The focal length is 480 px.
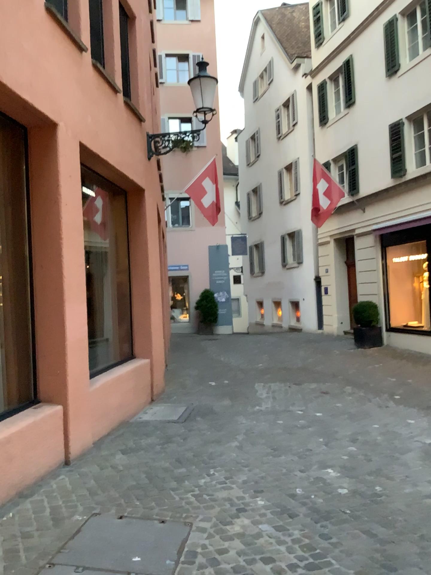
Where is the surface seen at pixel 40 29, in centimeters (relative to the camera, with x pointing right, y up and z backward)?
(-154, 223, -427)

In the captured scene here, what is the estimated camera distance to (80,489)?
374 cm

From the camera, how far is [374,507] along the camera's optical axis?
355cm

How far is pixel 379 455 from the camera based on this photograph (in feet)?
15.3

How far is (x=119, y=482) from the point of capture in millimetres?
3896

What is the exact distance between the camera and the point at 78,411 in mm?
4641

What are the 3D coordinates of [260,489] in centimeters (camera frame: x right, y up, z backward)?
(36, -165, -381)

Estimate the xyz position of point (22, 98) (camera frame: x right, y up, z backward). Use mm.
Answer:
(-1543, 1464, -3869)

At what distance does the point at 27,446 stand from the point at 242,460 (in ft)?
6.25

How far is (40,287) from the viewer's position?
4.52 meters

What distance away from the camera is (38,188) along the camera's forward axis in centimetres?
455

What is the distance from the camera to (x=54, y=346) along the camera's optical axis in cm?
447

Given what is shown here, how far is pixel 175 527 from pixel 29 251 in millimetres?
2857

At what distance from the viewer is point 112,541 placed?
295 cm
